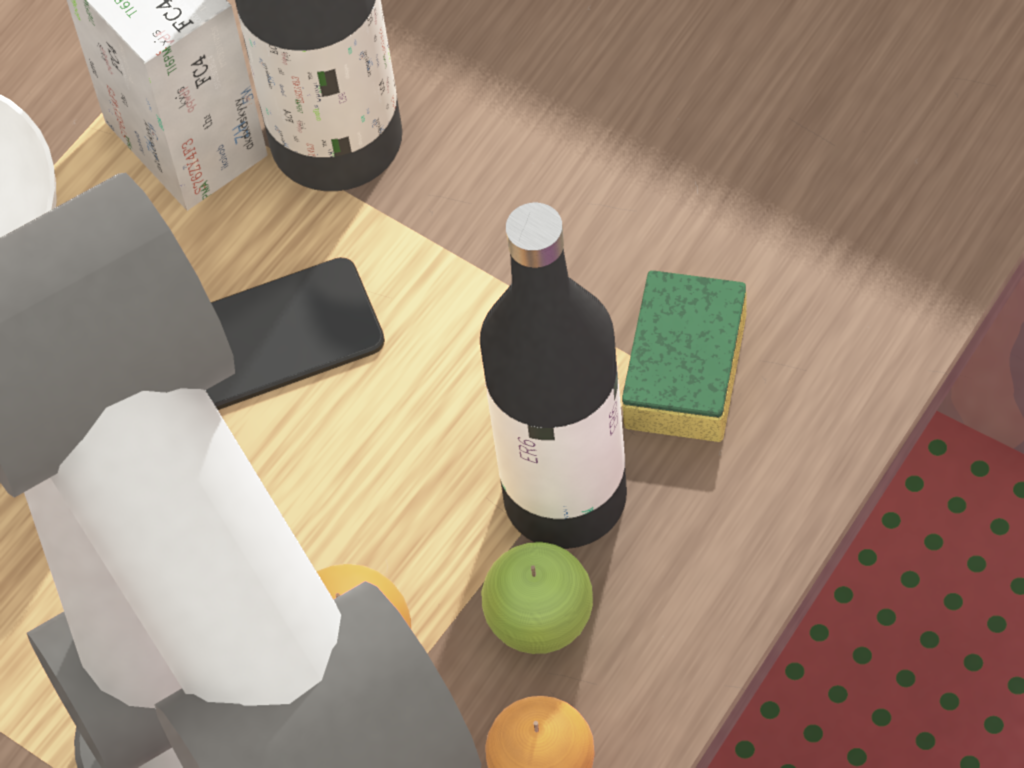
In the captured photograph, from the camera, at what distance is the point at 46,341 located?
123.6 cm

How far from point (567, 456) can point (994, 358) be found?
0.913 meters

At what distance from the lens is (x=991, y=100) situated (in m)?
2.062

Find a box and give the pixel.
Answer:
(173, 88)

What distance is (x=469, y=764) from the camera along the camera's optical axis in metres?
1.309

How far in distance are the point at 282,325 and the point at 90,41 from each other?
216 mm

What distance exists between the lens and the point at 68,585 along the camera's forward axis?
151.5 centimetres

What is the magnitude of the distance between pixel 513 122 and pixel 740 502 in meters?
0.319

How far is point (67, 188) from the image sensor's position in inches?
81.79

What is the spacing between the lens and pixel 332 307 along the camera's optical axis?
6.586ft

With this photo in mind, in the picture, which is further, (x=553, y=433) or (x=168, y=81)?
(x=168, y=81)

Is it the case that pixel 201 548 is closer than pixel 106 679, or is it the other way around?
pixel 201 548

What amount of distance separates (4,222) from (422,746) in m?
0.859

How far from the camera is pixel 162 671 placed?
1649 mm

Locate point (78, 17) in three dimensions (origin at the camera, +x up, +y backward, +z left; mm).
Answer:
(230, -1987, 272)

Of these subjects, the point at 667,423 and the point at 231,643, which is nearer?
the point at 231,643

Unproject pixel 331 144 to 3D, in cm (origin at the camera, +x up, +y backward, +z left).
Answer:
(15.2, -201.5, 11.5)

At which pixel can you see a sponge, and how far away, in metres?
[684,356], 1.939 metres

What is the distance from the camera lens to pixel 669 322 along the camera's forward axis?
1.952m
